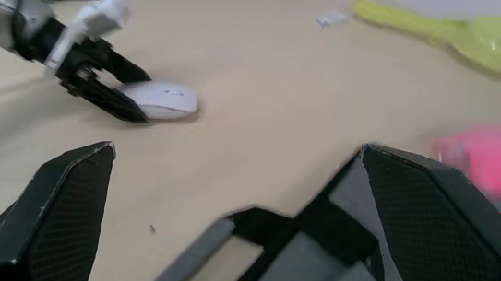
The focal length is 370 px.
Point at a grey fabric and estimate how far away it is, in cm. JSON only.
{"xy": [188, 263], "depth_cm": 25.1}
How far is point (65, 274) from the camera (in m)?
0.069
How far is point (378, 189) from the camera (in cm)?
9.5
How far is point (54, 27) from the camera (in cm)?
35.5
